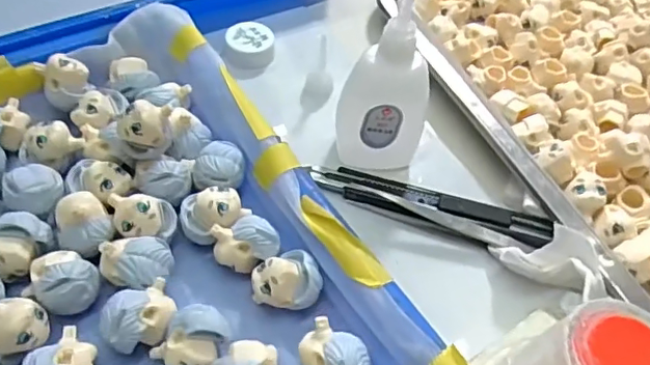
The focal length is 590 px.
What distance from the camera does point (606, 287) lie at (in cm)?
26.0

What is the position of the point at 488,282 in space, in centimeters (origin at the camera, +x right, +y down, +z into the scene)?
(7.7, 4.7, 27.5)

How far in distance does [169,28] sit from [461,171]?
0.176 metres

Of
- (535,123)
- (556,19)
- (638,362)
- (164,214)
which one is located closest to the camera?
(638,362)

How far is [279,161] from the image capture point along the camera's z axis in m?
0.270

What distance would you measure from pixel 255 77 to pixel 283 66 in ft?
0.068

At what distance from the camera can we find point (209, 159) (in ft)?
0.884

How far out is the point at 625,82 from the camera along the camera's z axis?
340 mm

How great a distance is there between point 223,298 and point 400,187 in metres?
0.105

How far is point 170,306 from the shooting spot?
0.762 feet

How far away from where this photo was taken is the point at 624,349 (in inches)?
7.08

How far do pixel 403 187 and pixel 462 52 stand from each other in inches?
4.15

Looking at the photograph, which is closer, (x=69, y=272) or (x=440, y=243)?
(x=69, y=272)

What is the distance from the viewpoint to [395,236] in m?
0.286

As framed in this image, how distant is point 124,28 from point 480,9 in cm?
22.6

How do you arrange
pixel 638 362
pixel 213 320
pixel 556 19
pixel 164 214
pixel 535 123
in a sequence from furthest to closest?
pixel 556 19 > pixel 535 123 > pixel 164 214 > pixel 213 320 > pixel 638 362

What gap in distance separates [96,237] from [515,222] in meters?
0.193

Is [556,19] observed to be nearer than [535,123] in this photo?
No

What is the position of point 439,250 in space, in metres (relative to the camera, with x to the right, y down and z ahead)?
(0.055, 0.033, 0.283)

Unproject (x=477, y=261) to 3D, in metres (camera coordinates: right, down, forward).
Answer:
(0.073, 0.038, 0.280)

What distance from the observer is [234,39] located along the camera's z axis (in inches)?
13.65

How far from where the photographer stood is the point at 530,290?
0.891 feet

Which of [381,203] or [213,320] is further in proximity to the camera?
[381,203]
